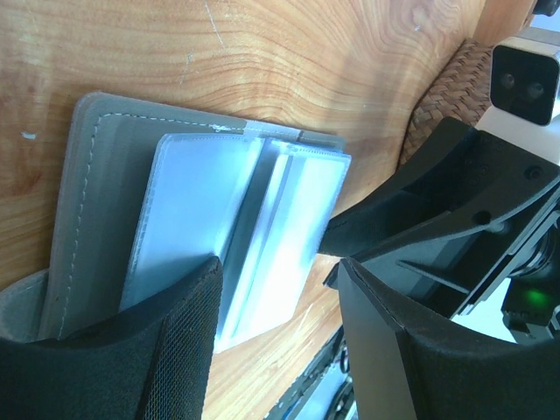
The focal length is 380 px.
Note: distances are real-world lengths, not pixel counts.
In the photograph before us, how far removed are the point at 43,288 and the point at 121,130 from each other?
1.60 inches

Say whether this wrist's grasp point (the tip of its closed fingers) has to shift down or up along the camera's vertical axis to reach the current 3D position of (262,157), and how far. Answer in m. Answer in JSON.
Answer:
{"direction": "up", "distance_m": 0.039}

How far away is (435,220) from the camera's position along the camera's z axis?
7.59 inches

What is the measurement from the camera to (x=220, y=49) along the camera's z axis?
106 millimetres

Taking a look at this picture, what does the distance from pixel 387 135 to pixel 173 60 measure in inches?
9.73

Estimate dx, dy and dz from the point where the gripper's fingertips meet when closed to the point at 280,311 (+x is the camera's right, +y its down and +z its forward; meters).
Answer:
(0.001, 0.034, 0.052)

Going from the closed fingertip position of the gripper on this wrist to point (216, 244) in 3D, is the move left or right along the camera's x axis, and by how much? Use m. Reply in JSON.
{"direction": "left", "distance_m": 0.022}

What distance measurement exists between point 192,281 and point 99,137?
1.95 inches

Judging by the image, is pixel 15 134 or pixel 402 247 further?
pixel 402 247

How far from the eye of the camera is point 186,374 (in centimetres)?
9.6

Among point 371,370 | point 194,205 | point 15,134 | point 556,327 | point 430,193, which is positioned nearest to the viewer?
point 15,134

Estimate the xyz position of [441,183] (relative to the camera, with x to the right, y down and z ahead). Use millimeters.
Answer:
(97, -16, 227)

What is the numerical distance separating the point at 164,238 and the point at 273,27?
7.6 cm

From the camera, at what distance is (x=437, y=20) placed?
0.990 feet

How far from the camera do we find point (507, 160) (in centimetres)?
20.7

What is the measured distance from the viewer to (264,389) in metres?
0.31

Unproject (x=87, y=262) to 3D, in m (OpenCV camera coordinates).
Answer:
(-0.047, 0.013, 0.091)

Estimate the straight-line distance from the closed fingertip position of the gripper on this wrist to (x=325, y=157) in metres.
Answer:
0.06

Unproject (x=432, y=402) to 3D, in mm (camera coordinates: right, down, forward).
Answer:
(24, 30, 58)

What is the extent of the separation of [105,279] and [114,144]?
1.43 inches

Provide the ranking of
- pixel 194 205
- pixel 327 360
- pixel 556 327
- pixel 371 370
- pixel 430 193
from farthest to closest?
pixel 327 360 → pixel 556 327 → pixel 430 193 → pixel 194 205 → pixel 371 370

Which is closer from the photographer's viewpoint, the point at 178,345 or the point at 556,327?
the point at 178,345

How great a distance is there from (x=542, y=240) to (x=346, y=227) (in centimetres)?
12.6

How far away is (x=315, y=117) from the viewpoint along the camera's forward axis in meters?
0.18

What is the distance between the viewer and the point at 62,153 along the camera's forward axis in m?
0.08

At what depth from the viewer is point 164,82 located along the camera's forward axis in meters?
0.10

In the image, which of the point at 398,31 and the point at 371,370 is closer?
the point at 371,370
